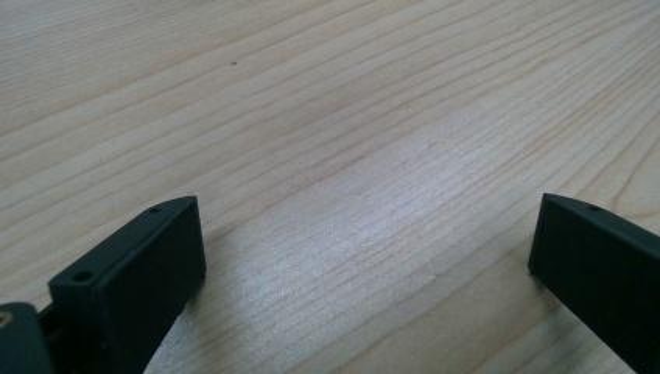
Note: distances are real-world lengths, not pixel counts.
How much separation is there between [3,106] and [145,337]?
0.405 ft

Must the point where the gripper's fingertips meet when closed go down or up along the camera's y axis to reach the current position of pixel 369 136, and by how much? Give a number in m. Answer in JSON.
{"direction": "up", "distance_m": 0.025}

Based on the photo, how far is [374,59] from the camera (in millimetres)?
134

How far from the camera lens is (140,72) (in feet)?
0.43

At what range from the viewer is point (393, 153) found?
11.7 cm

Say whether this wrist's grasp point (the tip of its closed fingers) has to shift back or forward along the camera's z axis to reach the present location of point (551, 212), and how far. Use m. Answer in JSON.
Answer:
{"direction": "back", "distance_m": 0.033}

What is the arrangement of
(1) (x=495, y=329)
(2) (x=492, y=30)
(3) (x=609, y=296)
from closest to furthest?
(3) (x=609, y=296) < (1) (x=495, y=329) < (2) (x=492, y=30)

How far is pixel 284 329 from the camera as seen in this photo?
0.09 metres

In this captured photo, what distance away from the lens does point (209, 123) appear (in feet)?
0.40

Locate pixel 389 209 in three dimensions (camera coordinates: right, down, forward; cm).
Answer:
(1.9, 0.7, 10.9)

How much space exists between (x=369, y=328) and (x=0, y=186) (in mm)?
129

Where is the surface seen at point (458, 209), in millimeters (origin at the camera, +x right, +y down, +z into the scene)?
(41, 7, 109)

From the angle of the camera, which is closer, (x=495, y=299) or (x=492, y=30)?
(x=495, y=299)

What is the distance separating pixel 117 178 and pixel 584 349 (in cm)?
15.0

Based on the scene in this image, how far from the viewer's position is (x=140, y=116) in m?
0.12

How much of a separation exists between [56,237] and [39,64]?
7.8cm

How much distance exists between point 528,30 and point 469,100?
0.05 meters

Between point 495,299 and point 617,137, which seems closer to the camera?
point 495,299

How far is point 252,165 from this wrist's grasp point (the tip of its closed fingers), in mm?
39

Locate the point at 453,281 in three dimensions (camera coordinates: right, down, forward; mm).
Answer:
(37, 28, 100)

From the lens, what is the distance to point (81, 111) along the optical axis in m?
0.12

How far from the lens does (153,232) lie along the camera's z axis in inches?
2.59

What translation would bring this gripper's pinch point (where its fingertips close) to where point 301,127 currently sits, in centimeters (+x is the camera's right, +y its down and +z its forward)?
(-2.0, -2.9, 0.8)

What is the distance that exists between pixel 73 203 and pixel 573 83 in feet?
0.61

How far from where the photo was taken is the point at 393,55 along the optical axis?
0.14m

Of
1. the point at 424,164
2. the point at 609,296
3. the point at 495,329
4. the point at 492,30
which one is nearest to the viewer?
the point at 609,296

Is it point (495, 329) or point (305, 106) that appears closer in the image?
point (495, 329)
